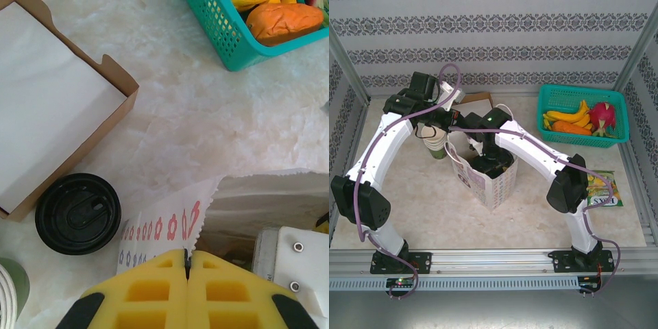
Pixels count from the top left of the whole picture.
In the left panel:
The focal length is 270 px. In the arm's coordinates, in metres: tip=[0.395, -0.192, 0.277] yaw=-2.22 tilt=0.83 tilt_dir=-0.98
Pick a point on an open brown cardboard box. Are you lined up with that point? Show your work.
Open brown cardboard box: at (33, 110)
Spot straight below the gripper: (117, 256)
Offset right in the picture ≈ -0.115 m
Offset up in the picture ≈ 0.169 m
Picture right, in the arm's axes = (cos(yaw), sin(yaw)) = (cos(-2.22), sin(-2.22)) = (-0.605, -0.797)
Picture up, in the arm's axes = (-sin(yaw), cos(yaw)) = (0.797, -0.605)
Move = offset right × picture right + offset up × picture up = -0.115 × (-0.605, -0.797) + 0.169 × (0.797, -0.605) = (0.204, -0.011) m
Goal = tip + move = (0.395, -0.192) + (0.204, -0.011) = (0.599, -0.203) m
Length of the move = √(0.204² + (-0.011)²) = 0.204 m
Lined up (within 0.02 m)? 0.204 ≥ 0.02, so no
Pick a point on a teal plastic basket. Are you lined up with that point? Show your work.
Teal plastic basket: at (223, 39)
Spot straight below the gripper: (117, 256)
Offset right in the picture ≈ 0.129 m
Offset up in the picture ≈ 0.318 m
Picture right, in the arm's axes = (cos(yaw), sin(yaw)) = (cos(-2.22), sin(-2.22)) = (-0.605, -0.797)
Picture up, in the arm's axes = (-sin(yaw), cos(yaw)) = (0.797, -0.605)
Move = offset right × picture right + offset up × picture up = 0.129 × (-0.605, -0.797) + 0.318 × (0.797, -0.605) = (0.175, -0.295) m
Goal = tip + move = (0.395, -0.192) + (0.175, -0.295) = (0.570, -0.487) m
Length of the move = √(0.175² + (-0.295)²) = 0.343 m
Lined up (within 0.02 m)? 0.343 ≥ 0.02, so no
